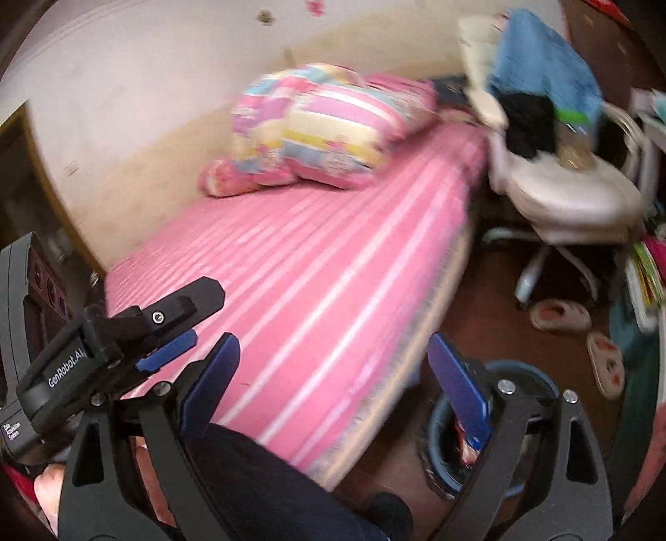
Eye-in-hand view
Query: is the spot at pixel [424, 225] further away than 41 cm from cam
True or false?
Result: true
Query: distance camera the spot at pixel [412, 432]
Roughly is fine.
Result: approx. 59 cm
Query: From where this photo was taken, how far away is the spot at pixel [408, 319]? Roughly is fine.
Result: approx. 49 cm
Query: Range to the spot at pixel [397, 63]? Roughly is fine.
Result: approx. 126 cm
